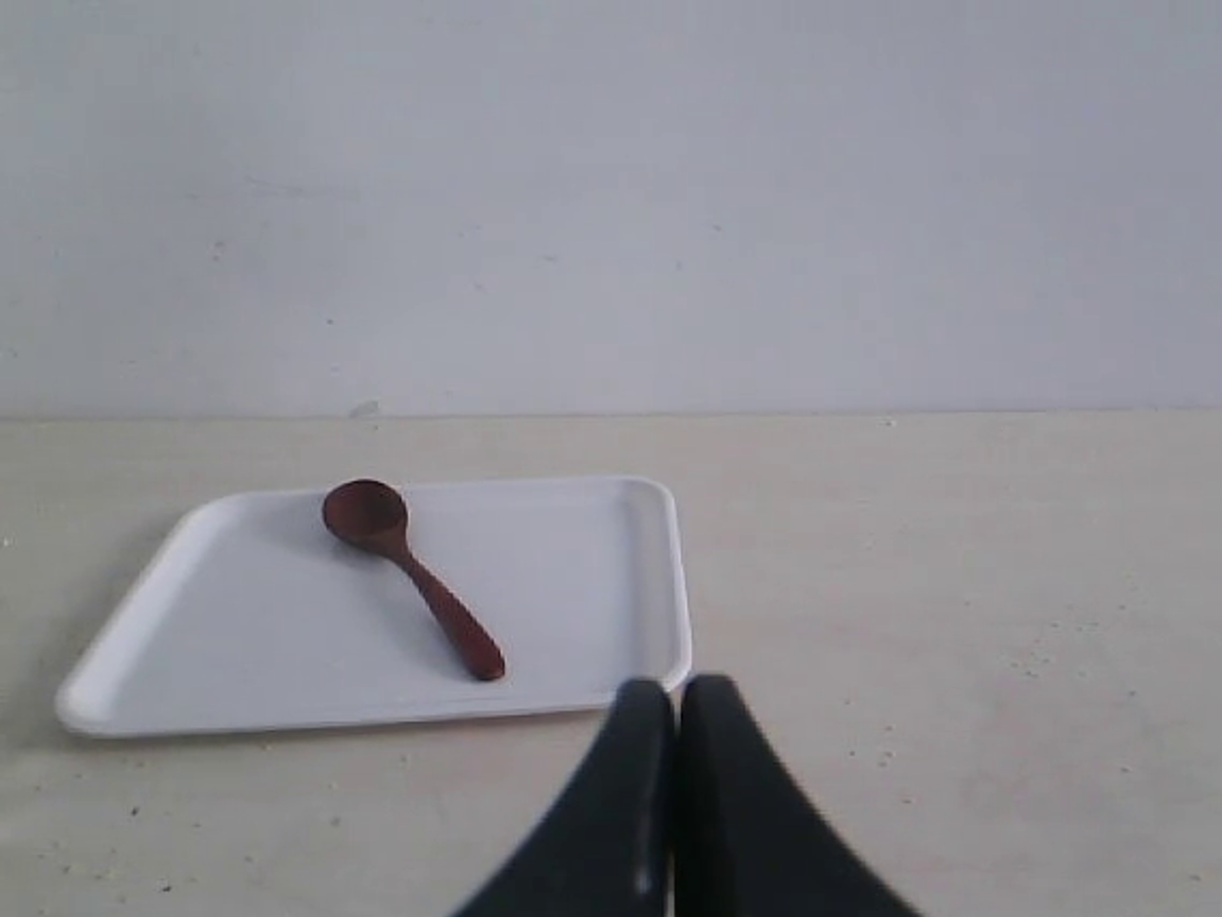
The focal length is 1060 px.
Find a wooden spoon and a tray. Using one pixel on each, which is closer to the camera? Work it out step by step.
Wooden spoon: pixel (366, 514), depth ~ 56.5 cm
Tray: pixel (260, 623), depth ~ 49.3 cm
Comparison: 49.3 < 56.5
Answer: tray
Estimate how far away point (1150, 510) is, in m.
0.578
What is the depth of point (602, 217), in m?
0.637
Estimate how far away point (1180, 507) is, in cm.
58.0
